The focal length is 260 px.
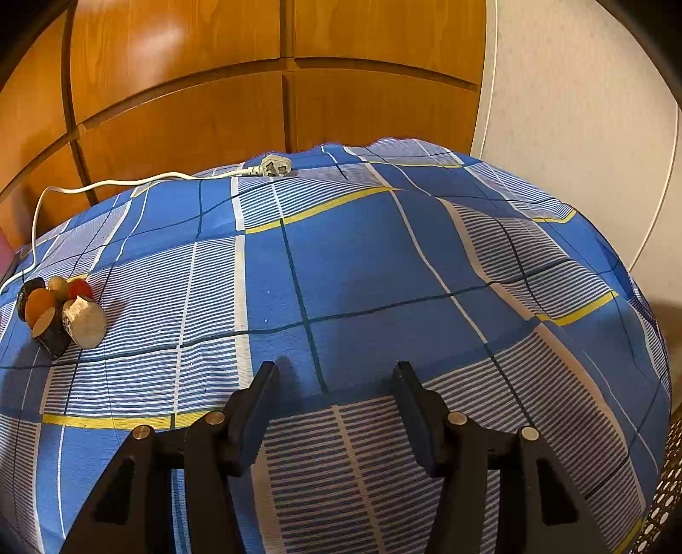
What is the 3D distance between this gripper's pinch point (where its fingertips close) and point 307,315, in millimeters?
36

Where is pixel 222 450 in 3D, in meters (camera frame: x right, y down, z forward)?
(-0.033, 0.045, 0.062)

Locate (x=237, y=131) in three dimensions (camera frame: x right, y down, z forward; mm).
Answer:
(-152, -259, 330)

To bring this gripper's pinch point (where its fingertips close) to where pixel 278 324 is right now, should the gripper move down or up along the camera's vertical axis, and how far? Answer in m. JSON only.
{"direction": "up", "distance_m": 0.021}

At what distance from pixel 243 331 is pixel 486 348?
0.139 meters

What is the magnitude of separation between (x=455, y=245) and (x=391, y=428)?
0.147 meters

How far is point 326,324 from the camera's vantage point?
0.145m

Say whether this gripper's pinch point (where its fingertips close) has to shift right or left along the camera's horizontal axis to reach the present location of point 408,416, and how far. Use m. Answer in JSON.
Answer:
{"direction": "right", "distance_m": 0.026}

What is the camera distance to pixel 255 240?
0.659ft

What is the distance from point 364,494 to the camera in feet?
0.265

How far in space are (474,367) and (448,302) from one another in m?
0.048

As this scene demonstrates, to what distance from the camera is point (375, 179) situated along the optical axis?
294 millimetres

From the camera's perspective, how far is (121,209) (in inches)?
10.26

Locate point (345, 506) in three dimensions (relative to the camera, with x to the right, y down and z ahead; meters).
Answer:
(0.004, 0.081, 0.077)

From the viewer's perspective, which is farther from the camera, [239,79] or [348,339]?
[239,79]

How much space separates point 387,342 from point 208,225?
193mm

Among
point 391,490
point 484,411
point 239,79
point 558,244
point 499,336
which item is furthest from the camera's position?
point 239,79

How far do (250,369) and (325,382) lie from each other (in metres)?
0.038

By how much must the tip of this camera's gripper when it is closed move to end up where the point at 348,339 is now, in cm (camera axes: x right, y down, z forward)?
(0.6, -1.4, 0.8)

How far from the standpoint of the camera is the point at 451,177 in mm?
319

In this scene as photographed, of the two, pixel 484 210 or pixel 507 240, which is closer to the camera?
pixel 507 240

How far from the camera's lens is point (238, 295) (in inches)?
6.25

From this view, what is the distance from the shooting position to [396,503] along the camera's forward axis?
7.7 centimetres

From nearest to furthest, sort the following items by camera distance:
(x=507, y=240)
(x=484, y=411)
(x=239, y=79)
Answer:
(x=484, y=411) < (x=507, y=240) < (x=239, y=79)

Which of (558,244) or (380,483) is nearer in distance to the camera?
(380,483)

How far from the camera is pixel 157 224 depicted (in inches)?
9.02
